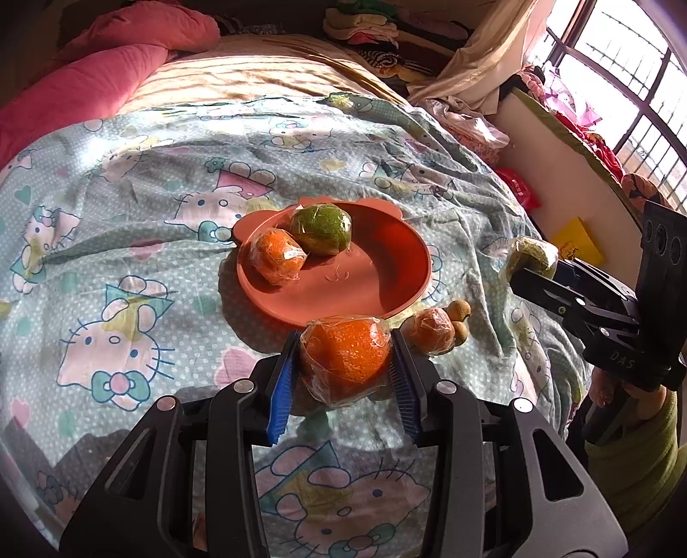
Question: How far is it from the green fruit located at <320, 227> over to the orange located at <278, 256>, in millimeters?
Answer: Straight line: 46 mm.

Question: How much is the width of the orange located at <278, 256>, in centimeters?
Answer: 4 cm, roughly.

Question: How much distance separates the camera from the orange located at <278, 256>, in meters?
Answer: I'd estimate 0.19 m.

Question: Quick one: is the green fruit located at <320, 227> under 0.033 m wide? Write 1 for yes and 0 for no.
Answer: 0

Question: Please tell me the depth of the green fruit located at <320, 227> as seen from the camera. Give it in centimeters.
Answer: About 21 cm.

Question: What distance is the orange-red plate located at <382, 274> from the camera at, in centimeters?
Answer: I'd say 23 cm.

